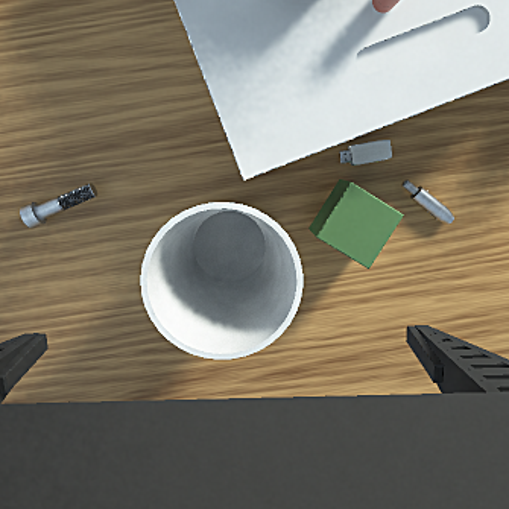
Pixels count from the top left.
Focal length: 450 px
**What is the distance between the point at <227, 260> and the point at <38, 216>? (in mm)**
around 123 millimetres

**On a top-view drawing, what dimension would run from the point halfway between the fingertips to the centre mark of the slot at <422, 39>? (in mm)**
around 151 millimetres

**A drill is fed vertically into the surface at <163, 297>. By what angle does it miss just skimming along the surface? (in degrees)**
around 7°

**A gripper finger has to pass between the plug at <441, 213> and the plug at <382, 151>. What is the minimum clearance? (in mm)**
around 18 millimetres

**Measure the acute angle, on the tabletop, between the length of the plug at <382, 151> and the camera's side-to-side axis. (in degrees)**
around 10°

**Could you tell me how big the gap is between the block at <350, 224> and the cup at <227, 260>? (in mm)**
around 23 millimetres

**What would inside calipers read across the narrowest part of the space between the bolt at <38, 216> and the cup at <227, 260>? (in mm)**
around 63 millimetres

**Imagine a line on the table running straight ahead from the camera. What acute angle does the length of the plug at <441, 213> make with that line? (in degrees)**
around 48°

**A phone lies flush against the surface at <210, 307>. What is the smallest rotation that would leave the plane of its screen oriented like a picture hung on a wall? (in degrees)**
around 7°

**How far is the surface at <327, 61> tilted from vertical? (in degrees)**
around 90°

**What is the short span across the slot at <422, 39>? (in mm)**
around 14 millimetres

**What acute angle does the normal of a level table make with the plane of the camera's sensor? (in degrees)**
around 78°

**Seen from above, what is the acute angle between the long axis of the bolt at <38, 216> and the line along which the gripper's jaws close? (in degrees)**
around 22°

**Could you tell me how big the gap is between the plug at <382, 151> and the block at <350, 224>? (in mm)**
around 10 millimetres

